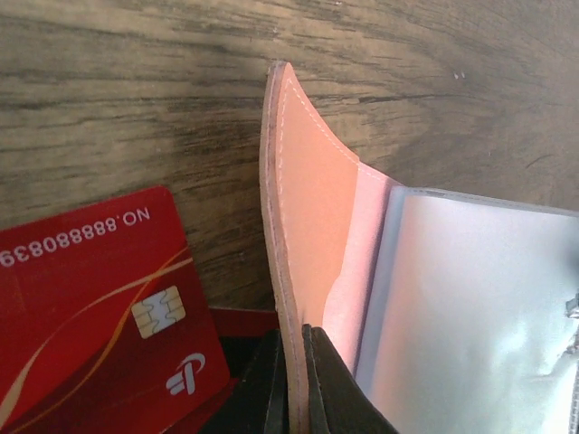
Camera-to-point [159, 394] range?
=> About 8.1 cm.
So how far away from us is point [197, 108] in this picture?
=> Roughly 8.6 cm.
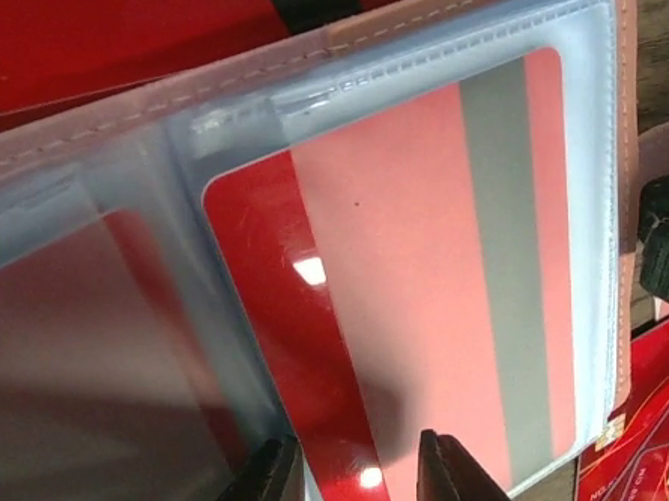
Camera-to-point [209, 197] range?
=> About 6.9 cm.
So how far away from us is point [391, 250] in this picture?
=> Roughly 8.3 cm.
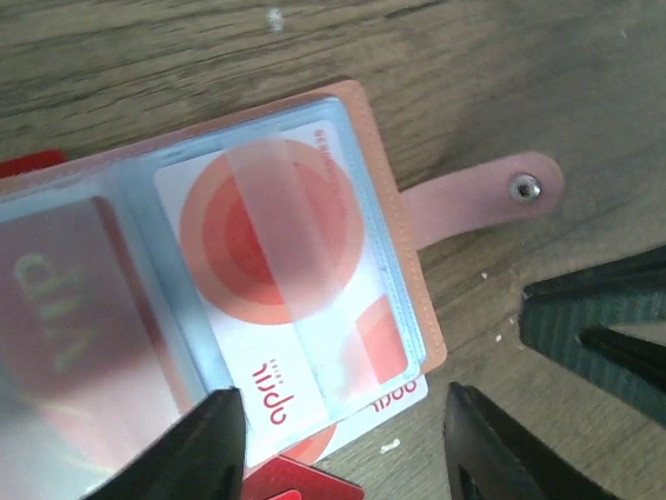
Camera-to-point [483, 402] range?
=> About 8.0 cm.
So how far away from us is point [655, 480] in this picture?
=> Roughly 24.0 cm.
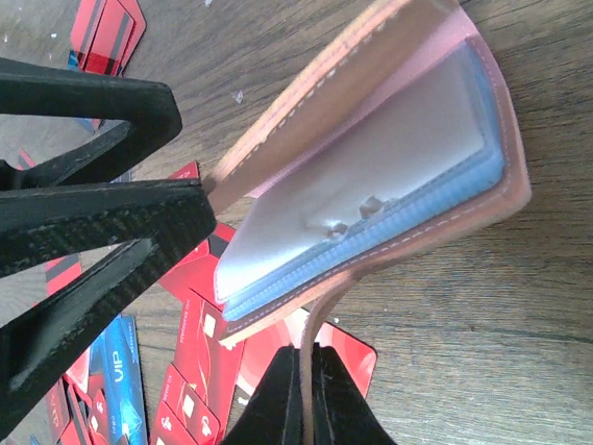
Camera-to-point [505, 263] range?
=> About 12.1 cm.
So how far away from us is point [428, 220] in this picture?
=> Roughly 8.6 cm.
